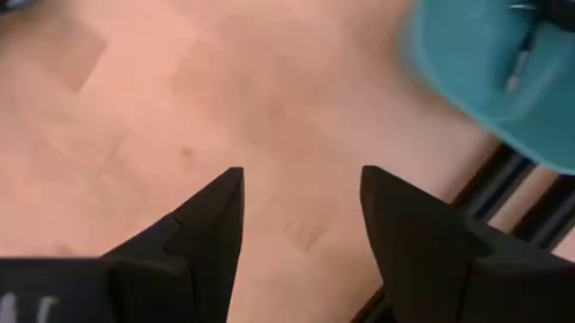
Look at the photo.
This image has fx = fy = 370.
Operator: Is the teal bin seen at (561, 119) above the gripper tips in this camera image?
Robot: yes
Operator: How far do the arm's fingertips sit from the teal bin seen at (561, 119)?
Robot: ~22.7 centimeters
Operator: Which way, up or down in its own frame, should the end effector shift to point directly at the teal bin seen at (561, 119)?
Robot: down
